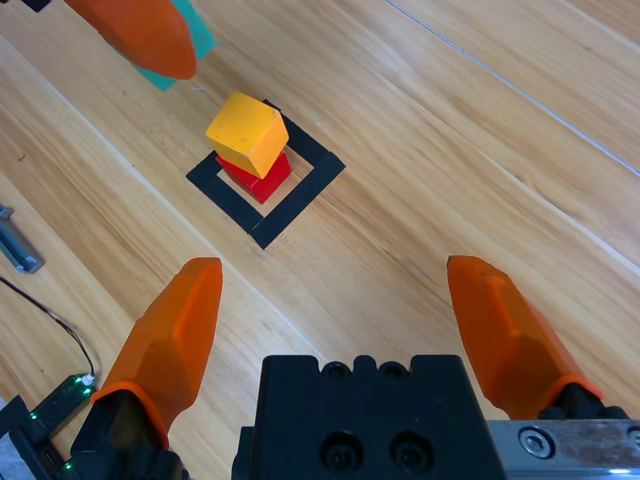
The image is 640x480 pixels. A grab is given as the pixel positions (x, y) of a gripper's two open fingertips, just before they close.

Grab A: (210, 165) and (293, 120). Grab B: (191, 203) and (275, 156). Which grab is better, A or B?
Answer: A

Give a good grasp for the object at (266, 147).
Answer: [[209, 167], [296, 121]]

